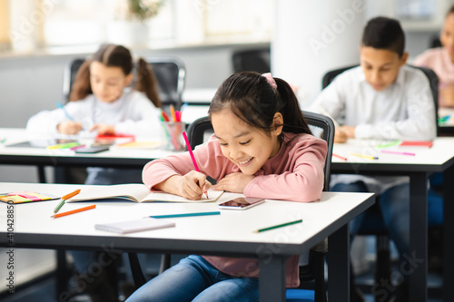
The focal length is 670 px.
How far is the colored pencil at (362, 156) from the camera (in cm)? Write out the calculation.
Edge pixels: (349, 154), (378, 158)
Physical span across the line of sight ≈ 10.0 cm
Span in the image = √((378 - 349)² + (158 - 154)²) = 29 px
Distance from the camera = focal length · physical span / span in the image = 670 · 10.0 / 29 = 231.0 cm
